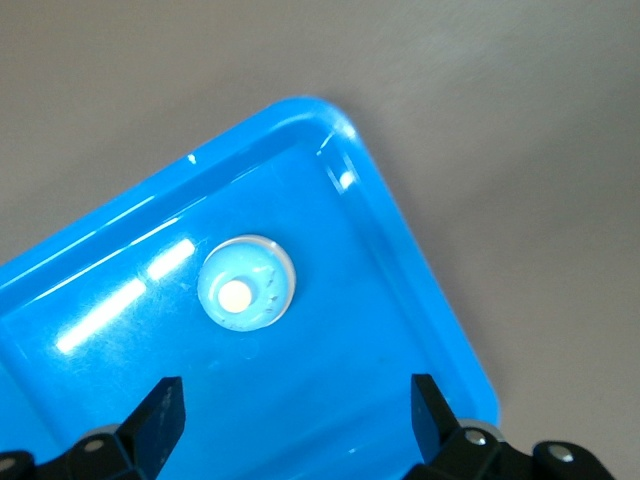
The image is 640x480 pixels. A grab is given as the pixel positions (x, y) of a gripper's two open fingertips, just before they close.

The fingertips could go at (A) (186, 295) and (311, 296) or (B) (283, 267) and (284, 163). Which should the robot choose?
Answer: A

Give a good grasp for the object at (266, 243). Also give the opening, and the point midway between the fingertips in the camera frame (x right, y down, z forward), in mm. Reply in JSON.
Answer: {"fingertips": [[204, 237], [294, 322]], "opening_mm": 86, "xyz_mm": [-50, 27, 270]}

